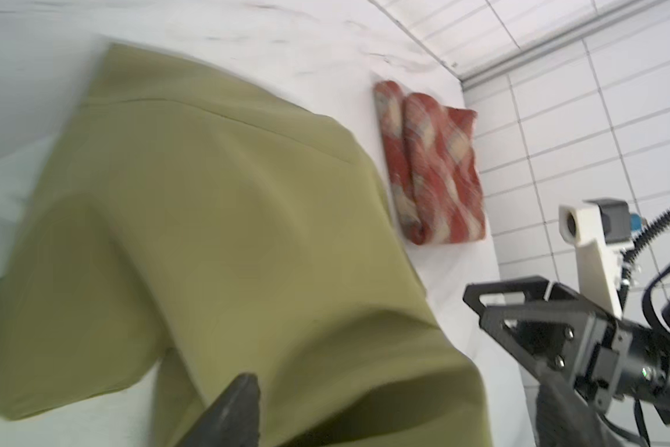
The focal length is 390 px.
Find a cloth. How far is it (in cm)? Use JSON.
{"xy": [425, 130], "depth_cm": 56.4}
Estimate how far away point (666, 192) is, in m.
0.698
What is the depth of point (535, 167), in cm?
82.7
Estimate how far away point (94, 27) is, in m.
0.258
